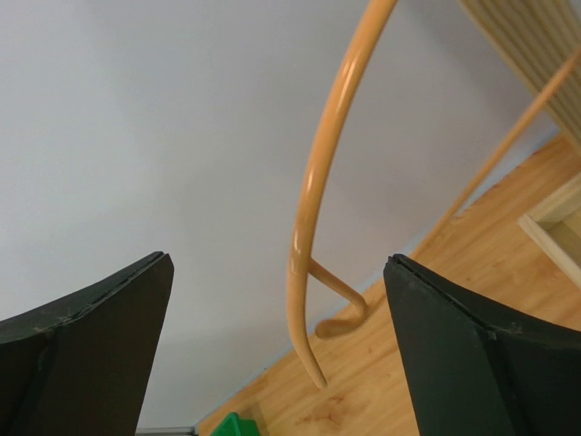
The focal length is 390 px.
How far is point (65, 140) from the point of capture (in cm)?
38.2

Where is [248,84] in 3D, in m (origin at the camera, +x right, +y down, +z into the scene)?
(-0.043, -0.135, 0.393)

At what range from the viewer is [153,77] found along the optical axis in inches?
14.30

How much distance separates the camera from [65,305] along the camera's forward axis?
9.1cm

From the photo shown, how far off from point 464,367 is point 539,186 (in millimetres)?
564

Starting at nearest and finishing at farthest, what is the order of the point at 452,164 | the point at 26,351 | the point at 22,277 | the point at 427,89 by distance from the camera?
the point at 26,351, the point at 427,89, the point at 22,277, the point at 452,164

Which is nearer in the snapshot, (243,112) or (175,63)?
(175,63)

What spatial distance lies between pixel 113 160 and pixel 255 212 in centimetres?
18.7

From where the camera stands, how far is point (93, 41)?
0.330 m

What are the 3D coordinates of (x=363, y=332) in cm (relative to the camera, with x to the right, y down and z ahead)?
(12.9, 20.2, 69.7)

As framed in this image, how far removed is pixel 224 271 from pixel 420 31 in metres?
0.404

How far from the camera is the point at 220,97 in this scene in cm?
39.5

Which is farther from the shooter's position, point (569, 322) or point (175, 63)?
point (569, 322)

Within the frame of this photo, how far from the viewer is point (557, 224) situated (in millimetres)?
517

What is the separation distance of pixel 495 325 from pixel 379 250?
58.7cm

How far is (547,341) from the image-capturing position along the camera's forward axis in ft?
0.219

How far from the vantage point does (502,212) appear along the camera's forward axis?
1.906 ft
